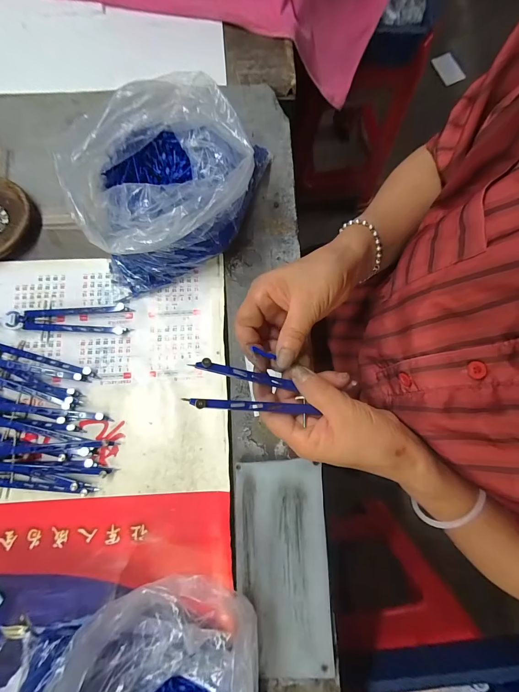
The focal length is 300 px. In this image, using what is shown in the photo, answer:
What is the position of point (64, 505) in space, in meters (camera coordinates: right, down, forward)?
(-0.210, 0.171, 0.323)

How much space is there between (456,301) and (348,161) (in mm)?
1386

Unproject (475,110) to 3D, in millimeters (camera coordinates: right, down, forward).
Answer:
(165, -179, 228)

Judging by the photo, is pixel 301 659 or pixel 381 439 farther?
pixel 301 659

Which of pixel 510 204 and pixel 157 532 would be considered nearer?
pixel 510 204

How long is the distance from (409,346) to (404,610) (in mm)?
539

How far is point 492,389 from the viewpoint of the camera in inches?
7.66

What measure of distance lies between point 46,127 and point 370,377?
0.53 m

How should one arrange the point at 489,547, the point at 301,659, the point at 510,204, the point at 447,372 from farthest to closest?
1. the point at 301,659
2. the point at 489,547
3. the point at 447,372
4. the point at 510,204

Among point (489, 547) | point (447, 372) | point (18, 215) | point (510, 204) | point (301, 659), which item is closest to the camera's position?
point (510, 204)

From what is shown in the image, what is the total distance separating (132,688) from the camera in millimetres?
265

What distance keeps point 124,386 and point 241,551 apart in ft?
0.71

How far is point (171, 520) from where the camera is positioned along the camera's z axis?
0.32m

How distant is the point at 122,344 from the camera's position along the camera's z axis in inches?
13.91

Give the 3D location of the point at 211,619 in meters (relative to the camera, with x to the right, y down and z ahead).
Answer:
(-0.042, 0.241, 0.264)

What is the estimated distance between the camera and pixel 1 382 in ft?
1.08

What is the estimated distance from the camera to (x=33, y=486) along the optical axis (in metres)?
0.32

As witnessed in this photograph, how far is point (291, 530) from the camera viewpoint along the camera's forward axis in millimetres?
311

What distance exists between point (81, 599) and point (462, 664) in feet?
1.61

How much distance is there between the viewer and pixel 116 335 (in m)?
0.35

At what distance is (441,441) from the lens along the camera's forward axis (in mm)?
226

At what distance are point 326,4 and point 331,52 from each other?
0.06 meters

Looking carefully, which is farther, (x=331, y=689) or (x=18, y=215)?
(x=18, y=215)
